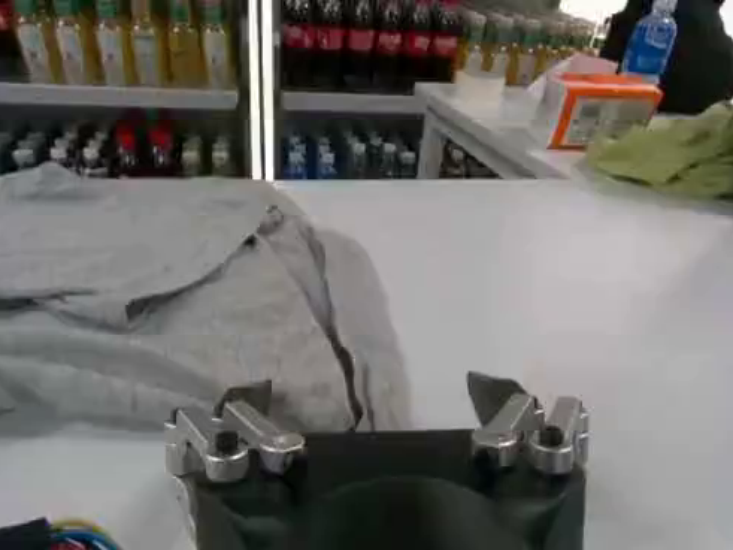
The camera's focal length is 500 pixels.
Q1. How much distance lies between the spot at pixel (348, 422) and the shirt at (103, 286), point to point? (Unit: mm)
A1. 183 mm

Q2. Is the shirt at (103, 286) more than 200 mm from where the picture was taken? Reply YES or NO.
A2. YES

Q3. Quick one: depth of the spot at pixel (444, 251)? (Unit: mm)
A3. 393 mm

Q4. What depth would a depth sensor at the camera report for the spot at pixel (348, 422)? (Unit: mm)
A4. 232 mm

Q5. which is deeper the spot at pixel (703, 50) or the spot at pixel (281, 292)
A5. the spot at pixel (703, 50)

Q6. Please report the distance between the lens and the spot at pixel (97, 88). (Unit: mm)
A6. 1044 mm

